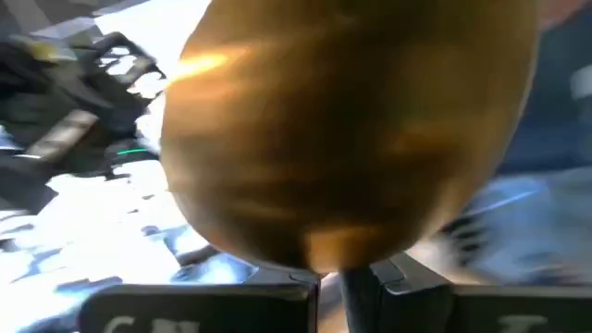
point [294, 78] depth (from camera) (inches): 2.4
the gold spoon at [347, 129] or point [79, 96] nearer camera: gold spoon at [347, 129]
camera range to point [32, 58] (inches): 8.9
